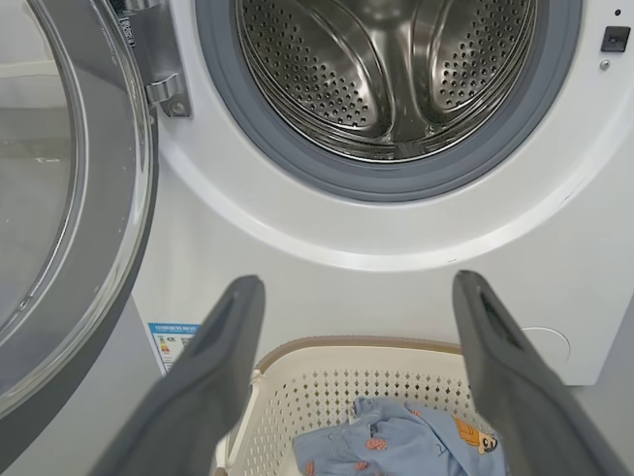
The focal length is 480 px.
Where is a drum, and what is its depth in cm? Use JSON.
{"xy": [387, 31], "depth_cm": 43.3}
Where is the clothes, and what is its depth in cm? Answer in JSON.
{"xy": [401, 472], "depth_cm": 43.4}
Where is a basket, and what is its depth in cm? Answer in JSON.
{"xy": [295, 400], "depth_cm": 55.0}
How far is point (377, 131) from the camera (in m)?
0.477
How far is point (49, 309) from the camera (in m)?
0.275
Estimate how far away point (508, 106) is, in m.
0.444
